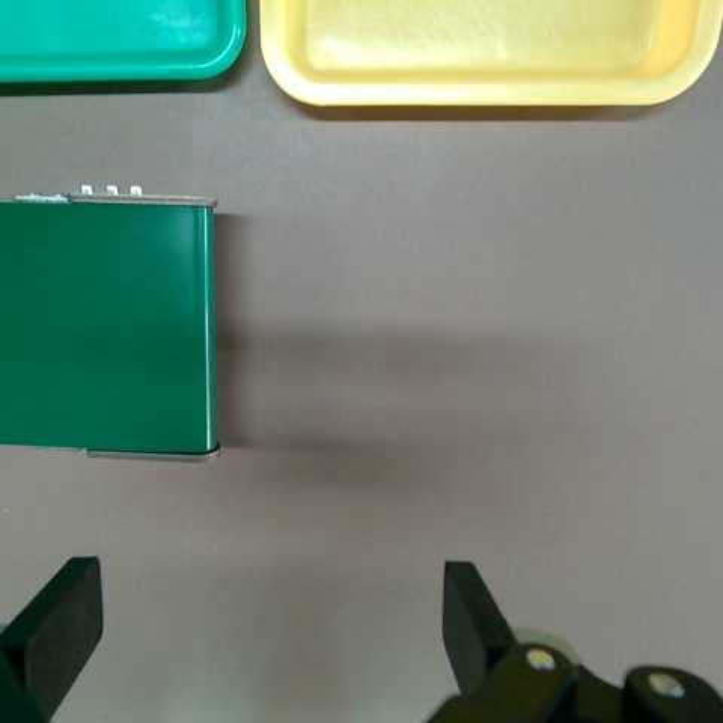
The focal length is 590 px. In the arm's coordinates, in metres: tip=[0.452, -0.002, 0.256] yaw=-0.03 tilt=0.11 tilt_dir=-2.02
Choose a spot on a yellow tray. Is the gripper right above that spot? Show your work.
Yellow tray: pixel (332, 51)
Going straight down, the gripper lands at: (314, 368)
Error right in the picture ≈ 0.014 m
Error up in the picture ≈ 0.207 m
Picture right, in the arm's axes = (cos(yaw), sin(yaw)) = (cos(-0.03), sin(-0.03)) = (1.000, -0.030)
Picture up, in the arm's axes = (-sin(yaw), cos(yaw)) = (0.030, 1.000)
Move = error right × picture right + error up × picture up = 0.014 × (1.000, -0.030) + 0.207 × (0.030, 1.000) = (0.020, 0.207) m
New position = tip + move = (0.452, -0.002) + (0.020, 0.207) = (0.472, 0.205) m
Distance to move = √(0.020² + 0.207²) = 0.208 m
Lined up (within 0.02 m)? 0.208 ≥ 0.02, so no
